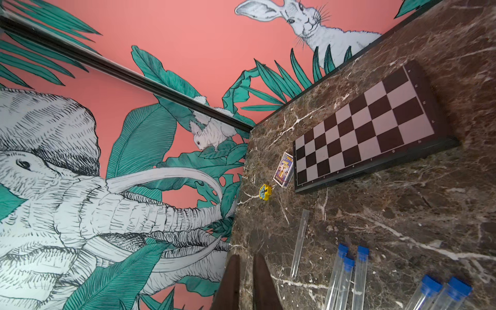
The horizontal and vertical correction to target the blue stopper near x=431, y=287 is 8.8 in to the right and 5.3 in down.
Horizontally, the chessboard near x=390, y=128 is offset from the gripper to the right.
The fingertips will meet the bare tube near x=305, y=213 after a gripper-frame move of 5.6 in to the right, 8.2 in down and 10.1 in forward.
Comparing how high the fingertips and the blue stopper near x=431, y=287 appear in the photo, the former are higher.
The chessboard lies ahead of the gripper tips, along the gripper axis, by 8.3 in.
